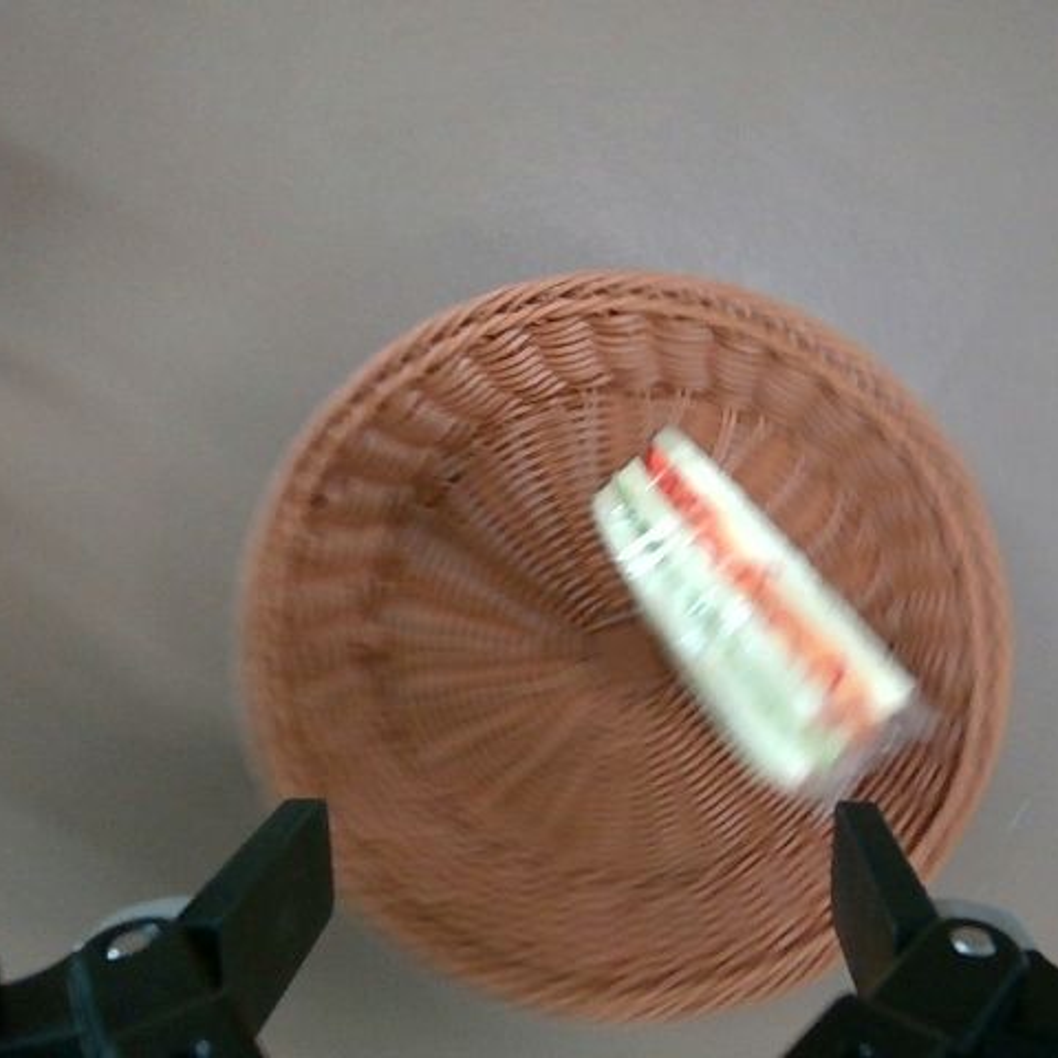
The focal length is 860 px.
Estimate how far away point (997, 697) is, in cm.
32.0
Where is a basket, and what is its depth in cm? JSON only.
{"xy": [470, 660], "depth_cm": 36.8}
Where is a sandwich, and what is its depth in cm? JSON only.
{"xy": [750, 609], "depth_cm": 26.9}
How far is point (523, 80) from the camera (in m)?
0.341
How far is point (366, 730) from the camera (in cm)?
36.0
